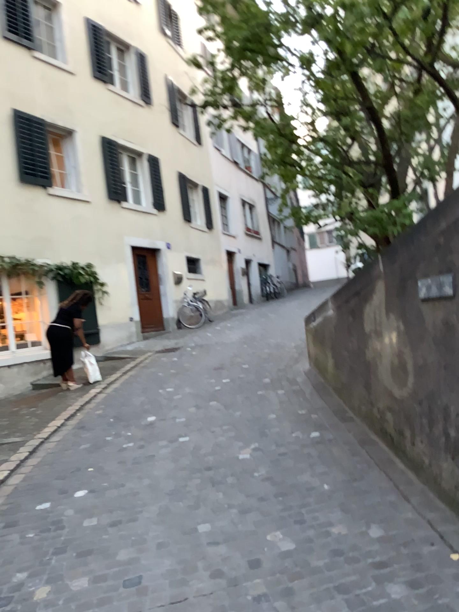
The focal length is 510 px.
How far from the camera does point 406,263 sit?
3.16m

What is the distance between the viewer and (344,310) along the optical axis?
4781 mm

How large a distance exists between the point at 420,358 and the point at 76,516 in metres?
2.49

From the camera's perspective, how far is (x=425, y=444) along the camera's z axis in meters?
3.07

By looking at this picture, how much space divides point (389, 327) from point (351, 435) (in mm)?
1021

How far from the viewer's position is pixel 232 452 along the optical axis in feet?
13.6

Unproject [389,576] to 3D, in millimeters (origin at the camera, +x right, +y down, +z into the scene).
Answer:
(736, 1264, 2307)

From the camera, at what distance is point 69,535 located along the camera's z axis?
317 cm

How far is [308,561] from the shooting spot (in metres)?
2.50

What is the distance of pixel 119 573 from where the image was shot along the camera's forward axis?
2.65 metres

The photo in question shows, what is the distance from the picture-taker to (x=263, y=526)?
2.94m

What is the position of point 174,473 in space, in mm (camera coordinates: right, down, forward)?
(-416, 1343, 3900)

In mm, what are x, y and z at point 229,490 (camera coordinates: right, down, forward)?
(7, 1311, 3473)

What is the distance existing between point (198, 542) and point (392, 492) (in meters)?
1.20

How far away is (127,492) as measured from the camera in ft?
12.1
